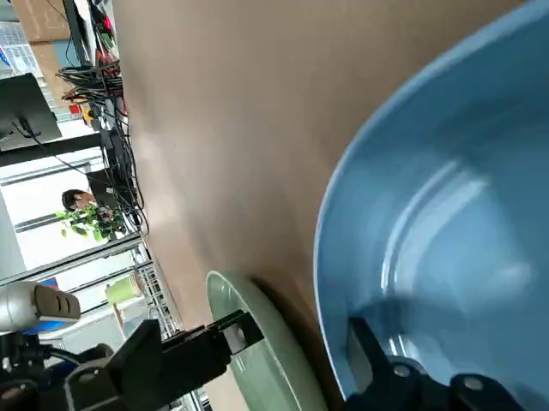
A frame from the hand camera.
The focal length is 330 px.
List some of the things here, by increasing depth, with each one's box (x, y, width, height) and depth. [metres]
green bowl: [207, 271, 120, 140], 0.327 m
black cable bundle: [56, 61, 68, 44], 0.609 m
black monitor: [0, 74, 62, 78], 0.833 m
black cable bundle: [103, 105, 46, 129], 1.005 m

